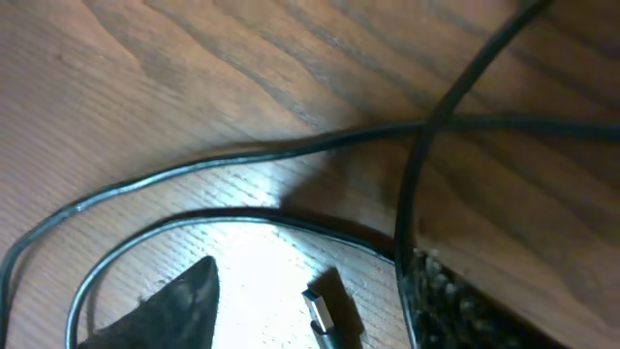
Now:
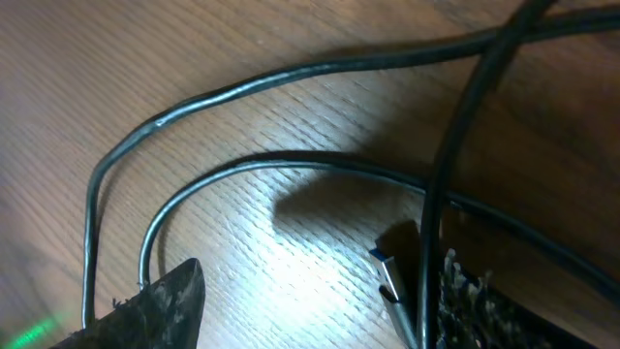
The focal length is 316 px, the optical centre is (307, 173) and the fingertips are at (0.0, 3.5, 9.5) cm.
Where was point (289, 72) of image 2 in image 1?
[188, 166]
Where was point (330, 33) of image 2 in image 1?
[221, 127]
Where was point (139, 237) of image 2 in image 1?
[59, 307]
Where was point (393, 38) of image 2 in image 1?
[268, 132]
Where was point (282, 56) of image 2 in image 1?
[186, 144]
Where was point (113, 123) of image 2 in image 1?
[32, 200]
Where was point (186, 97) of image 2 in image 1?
[105, 177]
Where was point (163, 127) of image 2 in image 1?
[83, 211]
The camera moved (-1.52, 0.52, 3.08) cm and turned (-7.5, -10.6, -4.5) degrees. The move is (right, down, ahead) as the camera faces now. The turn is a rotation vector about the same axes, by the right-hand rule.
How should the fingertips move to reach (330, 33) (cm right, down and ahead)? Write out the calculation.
Match in image 1: (221, 127)
Lens distortion: small
With the camera's turn undone = (221, 127) rotated by (7.5, 10.6, 4.5) degrees = (285, 81)
Disparity in y = 81 − 33 = 48 px
Pixels from centre = 81 − 173 = -92 px
Depth = (focal length × move down − pixels from centre × move ahead) ÷ disparity = (316 × 0.52 − (-92) × 3.08) ÷ 48 = (164.32 − (-283.36)) ÷ 48 = 447.68 ÷ 48 = 9.3 cm
Right of the camera = (x − centre x) × depth ÷ focal length = (330 − 307) × 9.3 ÷ 316 = 0.7 cm
Down from the camera = (y − centre y) × depth ÷ focal length = (33 − 173) × 9.3 ÷ 316 = -4.1 cm
Offset = (right, down, depth) − fingertips = (0.7, -4.1, 9.3) − (0.0, 3.5, 9.5) = (0.7, -7.6, -0.2) cm
If I closed now, would that point be between the fingertips? no
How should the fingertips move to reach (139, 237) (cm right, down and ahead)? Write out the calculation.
Match in image 1: (59, 307)
Lens distortion: small
With the camera's turn undone = (59, 307) rotated by (7.5, 10.6, 4.5) degrees = (143, 234)
Disparity in x = 143 − 139 = 4 px, too small to triangulate
Depth by eye ≈ 15.0 cm
Right of the camera = (x − centre x) × depth ÷ focal length = (139 − 307) × 15.0 ÷ 316 = -8.0 cm
Down from the camera = (y − centre y) × depth ÷ focal length = (237 − 173) × 15.0 ÷ 316 = 3.0 cm
Offset = (right, down, depth) − fingertips = (-8.0, 3.0, 15.0) − (0.0, 3.5, 9.5) = (-8.0, -0.5, 5.5) cm
If I closed now, would that point be between the fingertips? no
